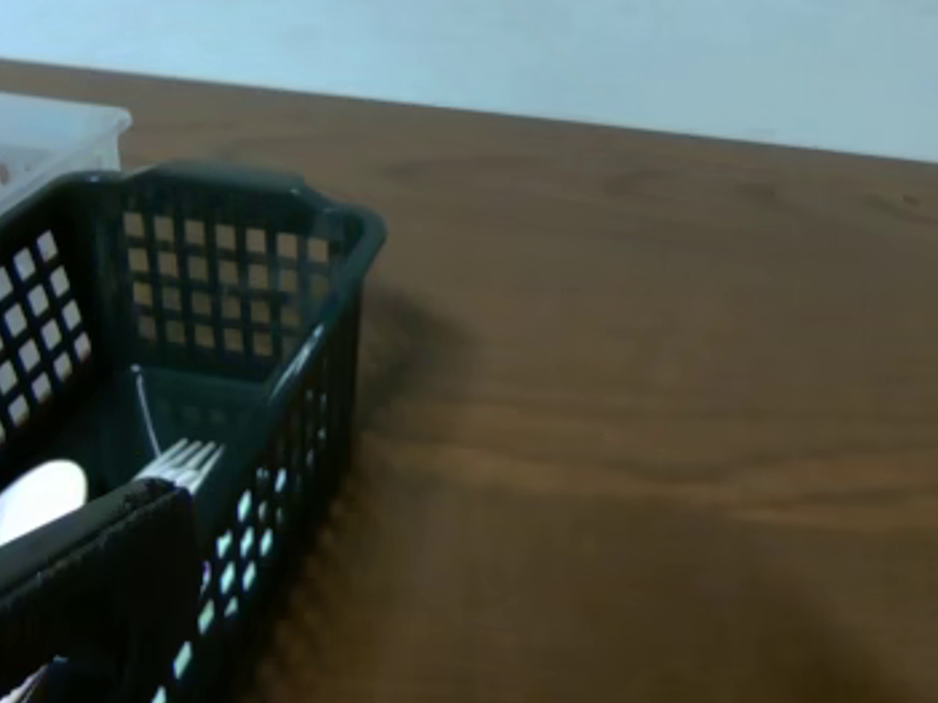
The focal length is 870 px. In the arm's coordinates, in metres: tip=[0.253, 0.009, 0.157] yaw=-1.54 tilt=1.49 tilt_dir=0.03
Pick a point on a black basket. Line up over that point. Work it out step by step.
Black basket: pixel (132, 324)
Where the gripper would land: below the image
Offset right in the image ≈ -0.178 m
Offset up in the image ≈ 0.211 m
Image right, in the arm's axes = (cos(yaw), sin(yaw)) = (cos(-1.54), sin(-1.54)) = (0.031, -1.000)
Image up, in the arm's axes = (-sin(yaw), cos(yaw)) = (1.000, 0.031)
Move = offset right · image right + offset up · image up = -0.178 · (0.031, -1.000) + 0.211 · (1.000, 0.031) = (0.205, 0.185) m
Target = tip + move = (0.253, 0.009) + (0.205, 0.185) = (0.458, 0.194) m
Distance to move = √(0.205² + 0.185²) = 0.276 m
Lined up already (within 0.02 m)? 0.276 ≥ 0.02, so no
